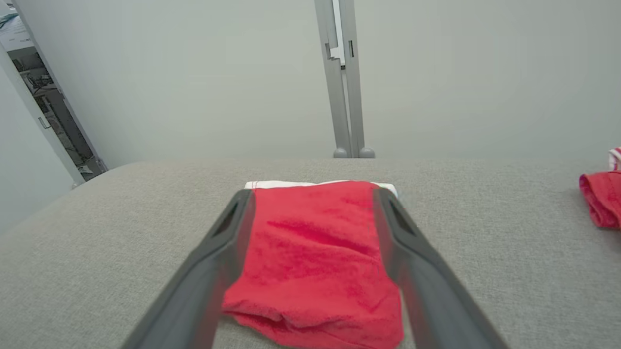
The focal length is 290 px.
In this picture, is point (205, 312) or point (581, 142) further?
point (581, 142)

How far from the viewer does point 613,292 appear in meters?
0.205

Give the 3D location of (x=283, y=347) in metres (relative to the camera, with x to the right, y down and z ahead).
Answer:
(-0.019, 0.126, 0.212)

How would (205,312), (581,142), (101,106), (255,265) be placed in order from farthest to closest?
1. (101,106)
2. (581,142)
3. (255,265)
4. (205,312)

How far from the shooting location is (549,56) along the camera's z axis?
21.73 inches

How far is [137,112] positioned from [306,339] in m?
1.018

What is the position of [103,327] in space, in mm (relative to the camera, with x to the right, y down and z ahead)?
(-187, 139, 254)

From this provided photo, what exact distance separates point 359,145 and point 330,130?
8.5cm

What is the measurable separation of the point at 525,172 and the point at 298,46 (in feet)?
1.751

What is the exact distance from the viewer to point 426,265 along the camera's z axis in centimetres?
7.5

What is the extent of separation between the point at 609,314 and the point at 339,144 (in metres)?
0.640

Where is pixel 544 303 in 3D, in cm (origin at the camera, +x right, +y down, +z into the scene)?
(16.6, 9.2, 20.8)

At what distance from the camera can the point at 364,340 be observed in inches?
7.27

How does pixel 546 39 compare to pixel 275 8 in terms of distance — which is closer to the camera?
pixel 546 39

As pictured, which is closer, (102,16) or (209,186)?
(209,186)

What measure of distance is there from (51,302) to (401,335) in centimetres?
34.9

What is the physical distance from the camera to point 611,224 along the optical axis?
0.248m

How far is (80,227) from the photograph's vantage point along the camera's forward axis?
413mm

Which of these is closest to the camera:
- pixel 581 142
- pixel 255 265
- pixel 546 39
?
pixel 255 265

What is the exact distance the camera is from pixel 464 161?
401 mm

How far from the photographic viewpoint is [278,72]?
2.430 feet

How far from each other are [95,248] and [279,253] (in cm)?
27.8

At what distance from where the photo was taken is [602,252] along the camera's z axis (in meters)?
0.234
